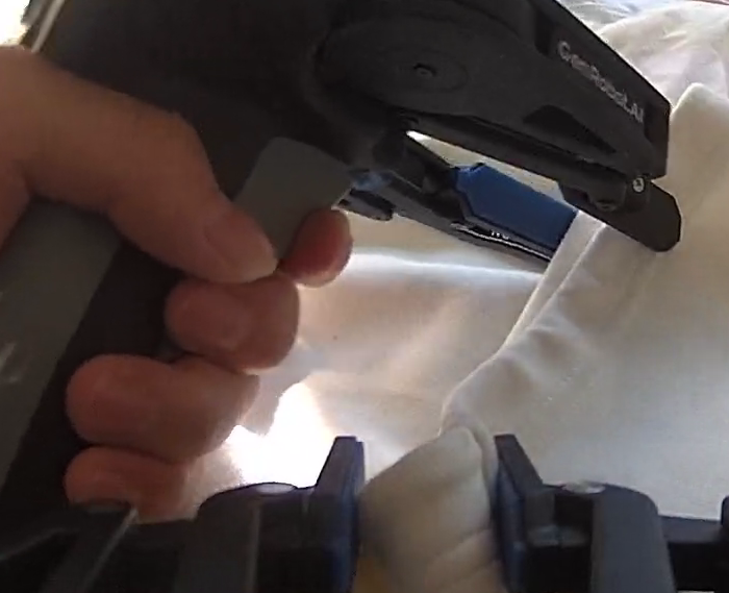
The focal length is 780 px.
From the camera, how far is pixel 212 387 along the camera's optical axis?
0.483 feet

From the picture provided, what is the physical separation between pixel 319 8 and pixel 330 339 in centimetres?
12.9

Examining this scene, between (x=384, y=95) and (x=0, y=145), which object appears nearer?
(x=0, y=145)

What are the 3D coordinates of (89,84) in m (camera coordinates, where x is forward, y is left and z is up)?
(0.124, 0.048, 0.036)

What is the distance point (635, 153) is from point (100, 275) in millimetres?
118

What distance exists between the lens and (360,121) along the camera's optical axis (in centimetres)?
15.7

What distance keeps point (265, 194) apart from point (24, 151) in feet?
0.162

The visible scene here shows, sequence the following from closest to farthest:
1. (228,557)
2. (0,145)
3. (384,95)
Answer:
(228,557)
(0,145)
(384,95)

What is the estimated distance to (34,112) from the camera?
0.119m

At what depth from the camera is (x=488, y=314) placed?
0.248 metres

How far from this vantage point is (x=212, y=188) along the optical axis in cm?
13.5

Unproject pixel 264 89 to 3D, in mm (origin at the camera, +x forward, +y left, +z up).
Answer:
(141, 19, 39)

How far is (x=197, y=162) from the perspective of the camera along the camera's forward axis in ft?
0.432

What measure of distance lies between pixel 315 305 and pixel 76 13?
0.152m

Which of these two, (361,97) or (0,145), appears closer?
(0,145)

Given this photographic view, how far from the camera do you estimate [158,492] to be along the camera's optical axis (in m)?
0.139

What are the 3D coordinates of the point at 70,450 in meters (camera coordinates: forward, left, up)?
(0.134, 0.054, -0.028)

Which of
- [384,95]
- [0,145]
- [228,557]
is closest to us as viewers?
[228,557]

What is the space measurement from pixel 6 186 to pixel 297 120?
57 mm

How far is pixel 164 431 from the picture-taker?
0.137m

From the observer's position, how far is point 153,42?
0.127 m

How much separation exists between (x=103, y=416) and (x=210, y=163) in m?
0.050
